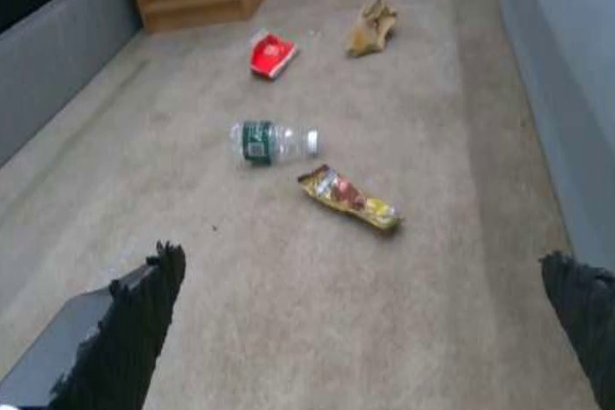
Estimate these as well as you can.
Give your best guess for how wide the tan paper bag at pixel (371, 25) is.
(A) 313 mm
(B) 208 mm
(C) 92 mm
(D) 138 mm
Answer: C
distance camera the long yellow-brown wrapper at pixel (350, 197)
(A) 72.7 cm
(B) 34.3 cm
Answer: A
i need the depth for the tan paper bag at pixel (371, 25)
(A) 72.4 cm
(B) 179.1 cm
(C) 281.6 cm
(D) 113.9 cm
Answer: D
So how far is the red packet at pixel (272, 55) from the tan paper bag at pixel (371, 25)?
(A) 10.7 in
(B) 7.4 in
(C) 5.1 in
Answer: A
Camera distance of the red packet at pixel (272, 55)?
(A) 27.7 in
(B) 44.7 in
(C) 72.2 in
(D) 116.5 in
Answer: B
